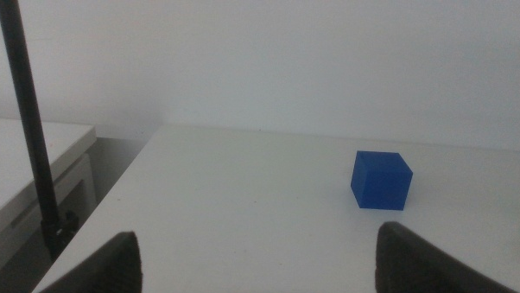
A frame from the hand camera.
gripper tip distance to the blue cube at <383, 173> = 35.1 cm
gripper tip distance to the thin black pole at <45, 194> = 43.2 cm
